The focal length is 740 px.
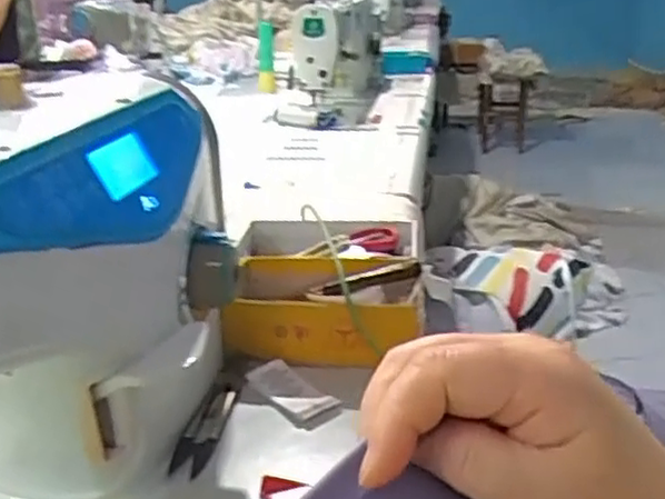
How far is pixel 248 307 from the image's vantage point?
1.771ft

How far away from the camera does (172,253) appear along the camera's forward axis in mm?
456

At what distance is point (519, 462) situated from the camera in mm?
233

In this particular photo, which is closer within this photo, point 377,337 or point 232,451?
point 232,451

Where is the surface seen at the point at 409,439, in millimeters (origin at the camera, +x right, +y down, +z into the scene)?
(24, 59, 235)

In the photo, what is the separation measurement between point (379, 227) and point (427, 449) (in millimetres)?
446

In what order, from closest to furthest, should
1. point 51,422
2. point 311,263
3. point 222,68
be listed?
1. point 51,422
2. point 311,263
3. point 222,68

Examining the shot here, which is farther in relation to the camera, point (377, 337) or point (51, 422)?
point (377, 337)

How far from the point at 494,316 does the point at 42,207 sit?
1.00m

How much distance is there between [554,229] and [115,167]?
2.26 metres

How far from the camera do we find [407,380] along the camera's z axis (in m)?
0.23

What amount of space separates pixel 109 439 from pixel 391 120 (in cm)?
108.8

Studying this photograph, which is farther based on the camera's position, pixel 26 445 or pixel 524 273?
pixel 524 273

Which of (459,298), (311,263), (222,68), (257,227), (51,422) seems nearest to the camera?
(51,422)

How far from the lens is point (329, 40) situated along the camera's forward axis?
1.40 meters

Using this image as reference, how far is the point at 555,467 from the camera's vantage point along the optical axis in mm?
232

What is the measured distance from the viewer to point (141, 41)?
86.61 inches

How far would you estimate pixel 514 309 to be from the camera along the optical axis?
126.4cm

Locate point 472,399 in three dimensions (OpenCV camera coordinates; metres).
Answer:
(0.043, 0.047, 0.235)

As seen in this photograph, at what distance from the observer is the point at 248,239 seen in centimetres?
69.7

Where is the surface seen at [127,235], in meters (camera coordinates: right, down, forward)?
(-0.100, -0.007, 0.357)

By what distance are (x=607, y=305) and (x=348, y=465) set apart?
2168mm

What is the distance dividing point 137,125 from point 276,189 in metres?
0.65
